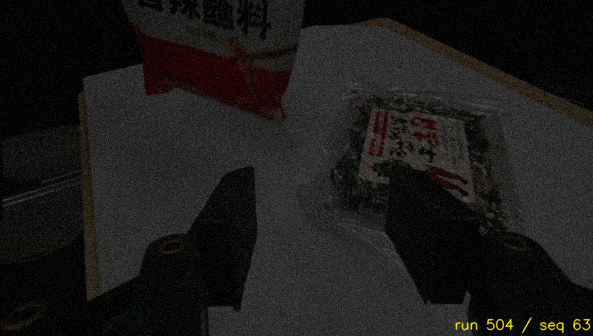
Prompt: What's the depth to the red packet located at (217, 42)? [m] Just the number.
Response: 0.235

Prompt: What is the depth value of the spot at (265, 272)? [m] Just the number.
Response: 0.228

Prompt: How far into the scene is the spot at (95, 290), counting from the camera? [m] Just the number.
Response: 0.231

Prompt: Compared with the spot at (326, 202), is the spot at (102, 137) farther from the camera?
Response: yes

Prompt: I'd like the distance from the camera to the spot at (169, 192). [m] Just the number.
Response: 0.285

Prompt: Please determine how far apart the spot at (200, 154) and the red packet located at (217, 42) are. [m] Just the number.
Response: 0.125

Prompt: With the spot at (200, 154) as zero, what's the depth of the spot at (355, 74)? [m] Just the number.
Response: 0.111

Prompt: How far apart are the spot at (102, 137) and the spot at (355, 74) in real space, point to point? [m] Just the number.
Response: 0.332

